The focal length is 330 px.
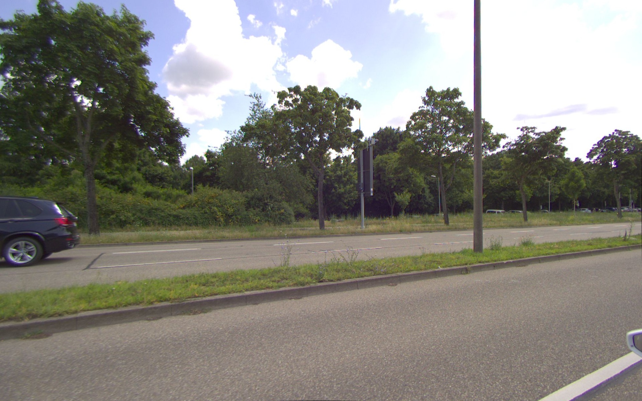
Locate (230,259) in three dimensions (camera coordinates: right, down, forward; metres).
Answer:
(-2.58, 1.49, 9.12)

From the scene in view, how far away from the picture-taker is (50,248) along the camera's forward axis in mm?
8677

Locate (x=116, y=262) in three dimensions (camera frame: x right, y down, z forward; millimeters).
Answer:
(-5501, 1514, 8759)

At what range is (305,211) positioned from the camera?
50160 mm

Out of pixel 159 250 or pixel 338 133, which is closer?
pixel 159 250

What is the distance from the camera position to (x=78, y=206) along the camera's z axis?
888cm

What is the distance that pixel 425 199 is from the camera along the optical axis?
177ft

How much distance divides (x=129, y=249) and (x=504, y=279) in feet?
39.1

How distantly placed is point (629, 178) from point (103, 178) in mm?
73236

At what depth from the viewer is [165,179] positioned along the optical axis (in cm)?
4122

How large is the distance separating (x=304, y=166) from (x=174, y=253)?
559 inches

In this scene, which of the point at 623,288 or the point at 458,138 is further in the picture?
the point at 458,138

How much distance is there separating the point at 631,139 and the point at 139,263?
198ft

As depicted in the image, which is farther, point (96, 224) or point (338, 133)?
point (338, 133)

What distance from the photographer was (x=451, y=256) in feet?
25.6

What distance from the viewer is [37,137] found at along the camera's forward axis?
54.2ft

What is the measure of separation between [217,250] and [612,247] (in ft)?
44.5

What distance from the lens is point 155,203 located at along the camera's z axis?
73.1ft

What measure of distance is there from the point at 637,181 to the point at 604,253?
6014cm

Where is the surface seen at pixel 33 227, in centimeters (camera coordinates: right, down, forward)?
(-740, 60, 840)

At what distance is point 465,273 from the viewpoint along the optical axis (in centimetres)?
712

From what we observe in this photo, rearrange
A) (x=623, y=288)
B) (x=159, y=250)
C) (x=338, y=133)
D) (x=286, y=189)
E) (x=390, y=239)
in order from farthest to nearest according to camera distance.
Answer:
(x=286, y=189), (x=338, y=133), (x=390, y=239), (x=159, y=250), (x=623, y=288)

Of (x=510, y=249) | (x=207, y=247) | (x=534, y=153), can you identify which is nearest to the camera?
(x=510, y=249)
